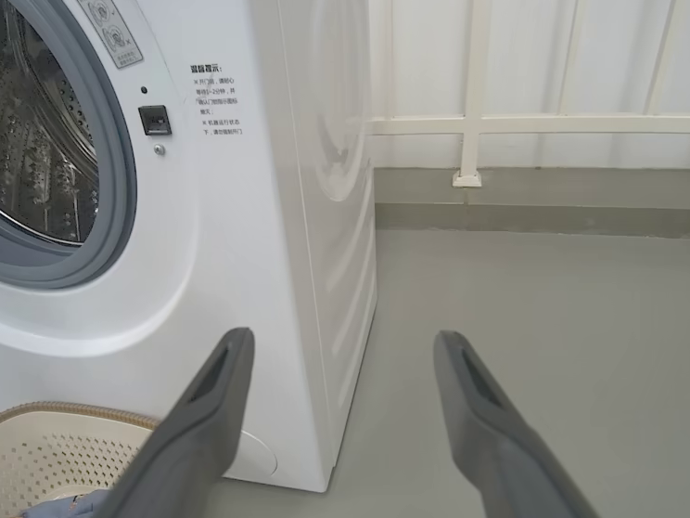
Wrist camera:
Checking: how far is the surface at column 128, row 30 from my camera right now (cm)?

It's roughly 29.7 centimetres from the lens.

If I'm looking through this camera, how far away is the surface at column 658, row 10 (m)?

Around 0.895 metres.

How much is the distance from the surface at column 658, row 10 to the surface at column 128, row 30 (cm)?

About 101.6 centimetres.

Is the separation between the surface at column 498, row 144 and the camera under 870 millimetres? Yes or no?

No

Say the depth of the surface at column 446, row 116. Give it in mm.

Somewhere near 1084 millimetres.

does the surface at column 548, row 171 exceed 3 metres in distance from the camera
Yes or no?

No

